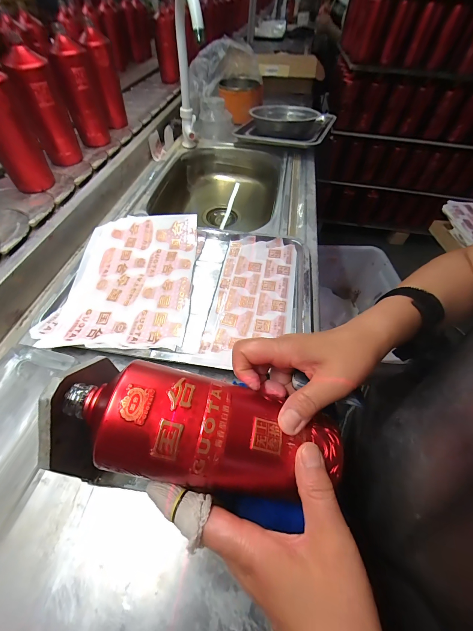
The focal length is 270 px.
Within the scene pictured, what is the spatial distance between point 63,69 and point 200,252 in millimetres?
535

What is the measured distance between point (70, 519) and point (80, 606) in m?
0.066

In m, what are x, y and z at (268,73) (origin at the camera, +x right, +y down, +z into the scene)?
(0.125, -0.940, 1.033)

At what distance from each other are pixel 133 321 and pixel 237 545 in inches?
11.93

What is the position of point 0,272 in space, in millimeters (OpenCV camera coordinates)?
(-363, -67, 410)

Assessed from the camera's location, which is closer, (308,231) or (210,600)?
(210,600)

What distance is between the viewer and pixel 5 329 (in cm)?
41.2

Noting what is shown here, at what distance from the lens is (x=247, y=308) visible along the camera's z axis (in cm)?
41.1

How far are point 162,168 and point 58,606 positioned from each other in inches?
31.25

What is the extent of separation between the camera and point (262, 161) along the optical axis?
2.588ft

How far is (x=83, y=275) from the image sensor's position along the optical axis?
44.1 cm

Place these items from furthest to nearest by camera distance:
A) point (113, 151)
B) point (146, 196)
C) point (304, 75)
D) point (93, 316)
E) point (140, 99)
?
point (304, 75) > point (140, 99) > point (113, 151) > point (146, 196) > point (93, 316)

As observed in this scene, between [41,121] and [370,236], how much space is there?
1.684m

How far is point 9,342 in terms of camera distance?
0.412 meters

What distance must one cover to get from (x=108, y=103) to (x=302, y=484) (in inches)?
38.41

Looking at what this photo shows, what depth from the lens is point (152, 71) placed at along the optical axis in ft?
3.907

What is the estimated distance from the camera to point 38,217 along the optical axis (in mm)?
491

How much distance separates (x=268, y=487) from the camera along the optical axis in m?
0.195

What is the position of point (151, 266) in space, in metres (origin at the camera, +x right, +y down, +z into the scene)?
(-0.149, -0.085, 0.466)

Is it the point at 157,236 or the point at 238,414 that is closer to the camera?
the point at 238,414

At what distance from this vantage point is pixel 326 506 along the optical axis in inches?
6.56

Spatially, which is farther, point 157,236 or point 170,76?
point 170,76

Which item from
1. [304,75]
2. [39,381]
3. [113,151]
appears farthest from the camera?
[304,75]
